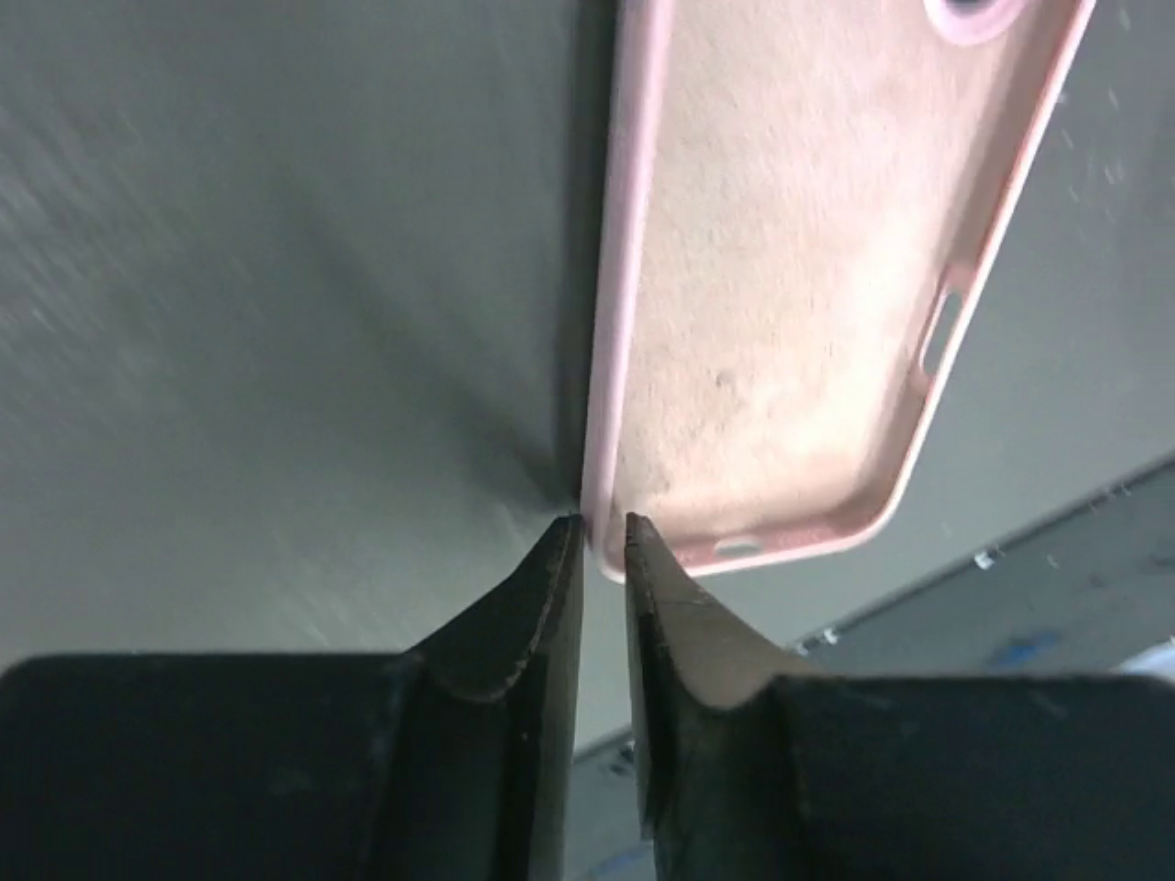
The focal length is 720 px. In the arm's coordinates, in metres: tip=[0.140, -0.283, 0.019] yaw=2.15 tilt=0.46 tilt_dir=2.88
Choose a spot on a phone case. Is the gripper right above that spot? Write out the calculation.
Phone case: pixel (817, 160)
Going straight down, the gripper lands at: (595, 522)
Offset right in the picture ≈ 0.042 m
Offset up in the picture ≈ 0.070 m
Picture right, in the arm's axes = (cos(yaw), sin(yaw)) = (cos(2.15), sin(2.15)) = (-0.547, 0.837)
Picture up, in the arm's axes = (-sin(yaw), cos(yaw)) = (-0.837, -0.547)
Move = offset right × picture right + offset up × picture up = 0.042 × (-0.547, 0.837) + 0.070 × (-0.837, -0.547) = (-0.082, -0.003) m
New position = tip + move = (0.140, -0.283) + (-0.082, -0.003) = (0.058, -0.286) m
Distance to move = √((-0.082)² + (-0.003)²) = 0.082 m
Lined up (within 0.02 m)? 0.082 ≥ 0.02, so no
